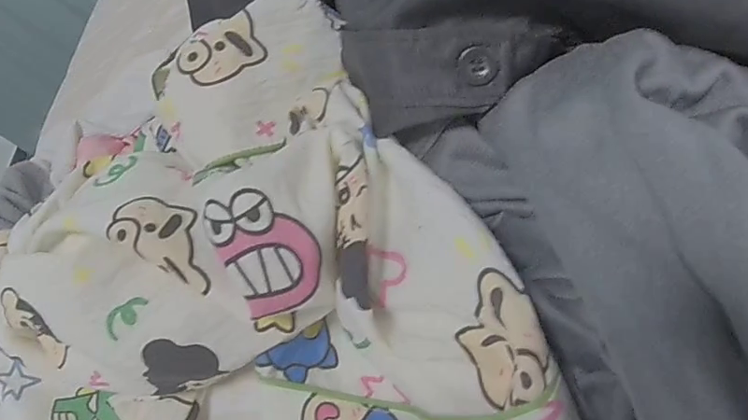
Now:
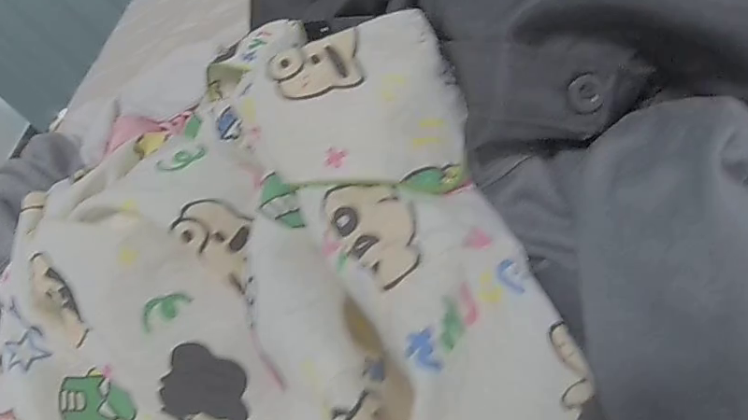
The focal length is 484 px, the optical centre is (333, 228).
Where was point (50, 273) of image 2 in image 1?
[20, 305]
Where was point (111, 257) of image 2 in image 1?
[69, 278]
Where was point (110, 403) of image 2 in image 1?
[99, 419]
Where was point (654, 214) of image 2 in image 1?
[554, 189]
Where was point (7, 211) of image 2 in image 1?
out of view
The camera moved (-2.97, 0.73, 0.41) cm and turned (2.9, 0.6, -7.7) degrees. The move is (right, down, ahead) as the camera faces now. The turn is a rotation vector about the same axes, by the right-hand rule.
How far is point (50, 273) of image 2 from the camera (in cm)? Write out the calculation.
In image 1: (20, 305)
Lens distortion: too large to triangulate
Depth by eye ≈ 18.8 cm
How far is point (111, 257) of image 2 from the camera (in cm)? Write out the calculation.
In image 1: (69, 278)
Lens distortion: too large to triangulate
Depth by eye ≈ 18.1 cm
